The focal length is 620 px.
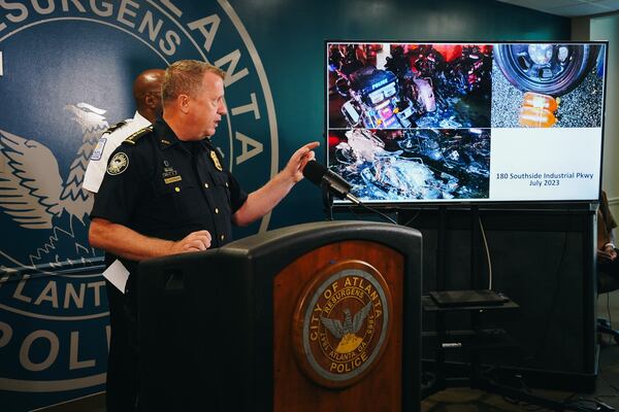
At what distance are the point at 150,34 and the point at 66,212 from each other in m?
1.01

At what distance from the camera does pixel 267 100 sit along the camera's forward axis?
3828 millimetres

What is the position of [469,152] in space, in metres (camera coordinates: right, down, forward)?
(0.81, -0.27, 3.15)

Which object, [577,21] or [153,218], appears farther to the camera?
[577,21]

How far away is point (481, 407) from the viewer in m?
3.14

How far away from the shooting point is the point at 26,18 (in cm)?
278

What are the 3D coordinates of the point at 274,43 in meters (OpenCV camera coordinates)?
(-0.21, -1.00, 3.85)

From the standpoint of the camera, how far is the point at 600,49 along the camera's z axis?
317 cm

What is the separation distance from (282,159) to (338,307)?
3040 mm

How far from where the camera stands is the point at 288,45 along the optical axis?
3922 millimetres

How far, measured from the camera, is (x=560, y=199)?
321 cm

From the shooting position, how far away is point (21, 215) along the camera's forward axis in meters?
2.81

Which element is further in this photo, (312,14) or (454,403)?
(312,14)

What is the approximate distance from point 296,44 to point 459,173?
1.44 meters

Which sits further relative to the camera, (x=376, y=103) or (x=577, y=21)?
(x=577, y=21)

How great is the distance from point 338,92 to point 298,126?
911 mm

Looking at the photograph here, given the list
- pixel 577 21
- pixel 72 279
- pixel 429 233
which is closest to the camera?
pixel 72 279

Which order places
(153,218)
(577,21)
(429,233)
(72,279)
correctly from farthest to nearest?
(577,21) > (429,233) > (72,279) > (153,218)

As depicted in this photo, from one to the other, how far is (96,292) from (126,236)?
1521 millimetres

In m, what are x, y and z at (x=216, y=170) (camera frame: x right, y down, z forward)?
(-0.31, -0.12, 2.10)

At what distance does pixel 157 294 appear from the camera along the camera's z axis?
953 millimetres

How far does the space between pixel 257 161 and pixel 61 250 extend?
1293mm

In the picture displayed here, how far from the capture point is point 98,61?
3.06 metres
